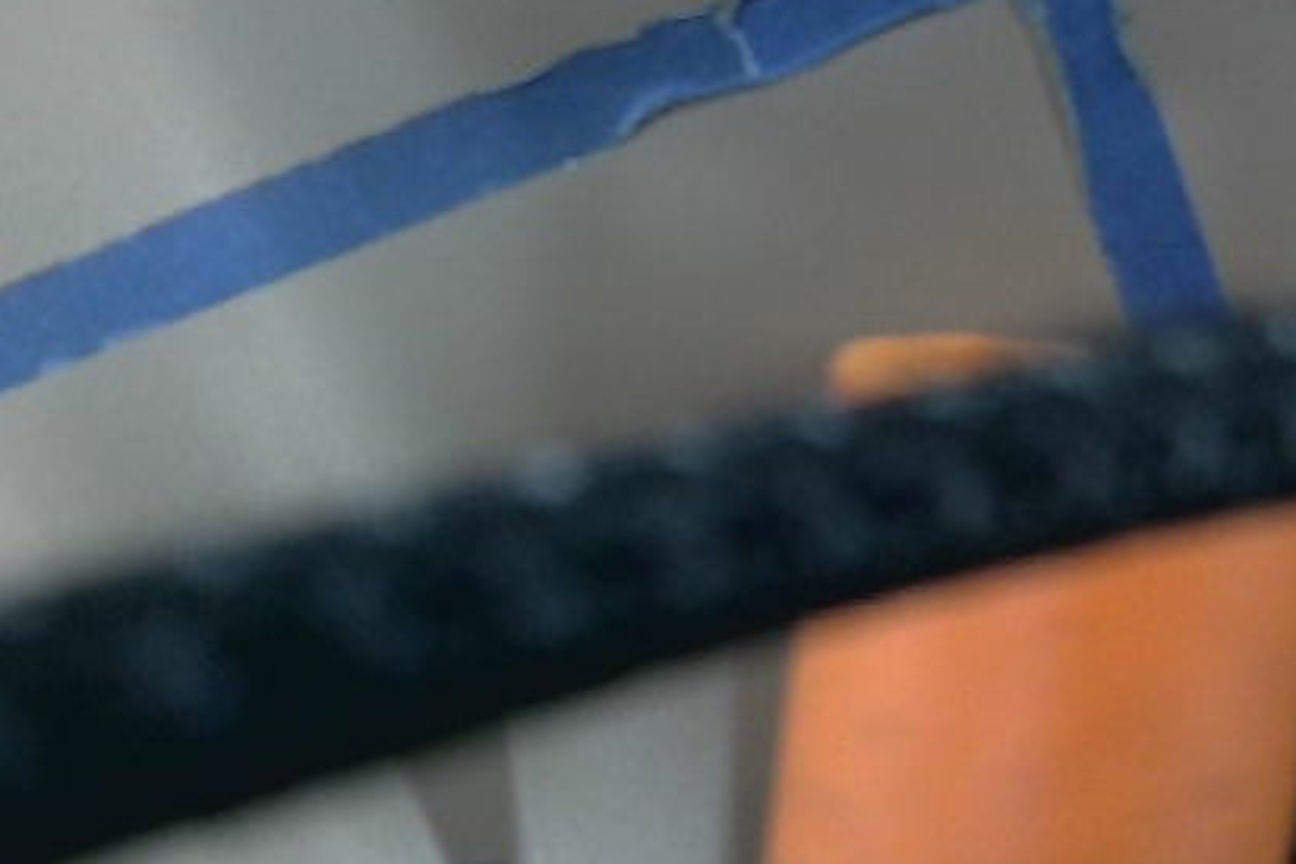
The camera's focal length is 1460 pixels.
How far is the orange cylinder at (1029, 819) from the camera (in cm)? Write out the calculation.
Real size ≈ 4.6 cm
Edge pixels: (778, 788), (1288, 851)
Size in pixels = √((1288 − 778)² + (851 − 788)²) = 514 px
Distance = focal length × real size / size in pixels = 1460 × 4.6 / 514 = 13.1 cm
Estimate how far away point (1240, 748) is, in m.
0.12
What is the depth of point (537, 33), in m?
0.15
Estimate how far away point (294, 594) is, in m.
0.14
